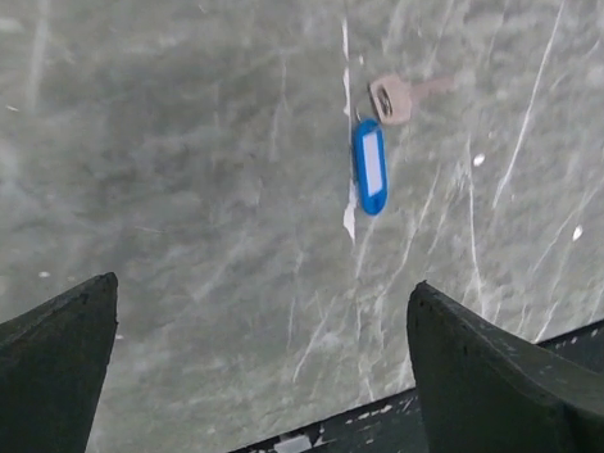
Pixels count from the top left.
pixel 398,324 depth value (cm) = 32.2
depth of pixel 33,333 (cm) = 9.9
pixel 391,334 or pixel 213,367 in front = pixel 213,367
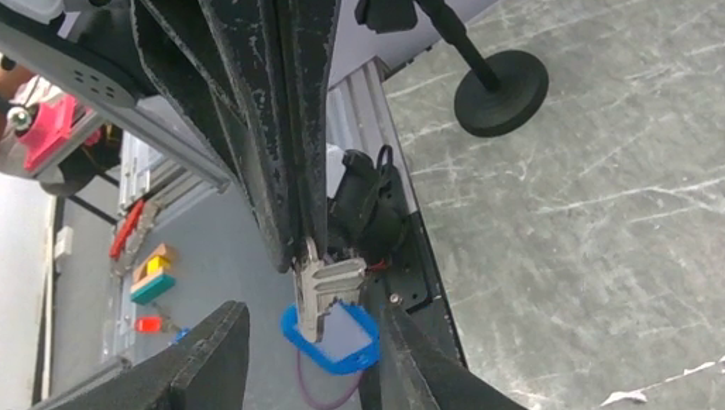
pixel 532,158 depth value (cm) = 65.4
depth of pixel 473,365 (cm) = 58.1
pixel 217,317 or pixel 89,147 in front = pixel 217,317
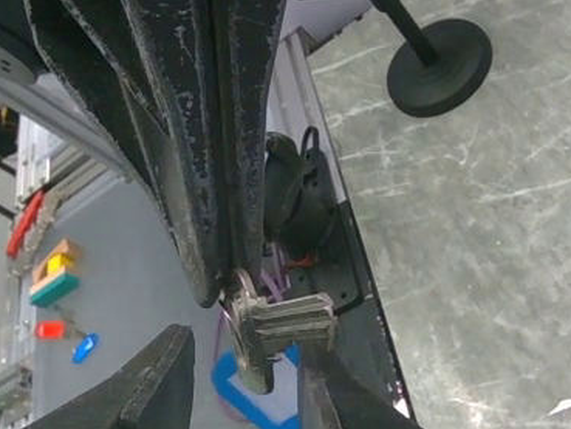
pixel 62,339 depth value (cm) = 88.3
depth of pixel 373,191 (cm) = 68.5
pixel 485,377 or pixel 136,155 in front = pixel 136,155
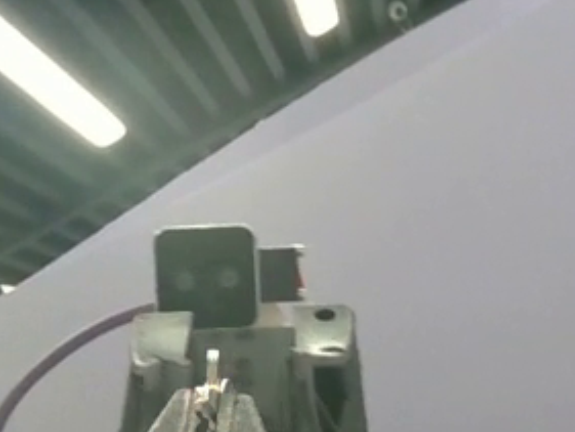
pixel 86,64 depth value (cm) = 296.5
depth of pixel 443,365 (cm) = 80.4
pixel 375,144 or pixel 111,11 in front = pixel 375,144
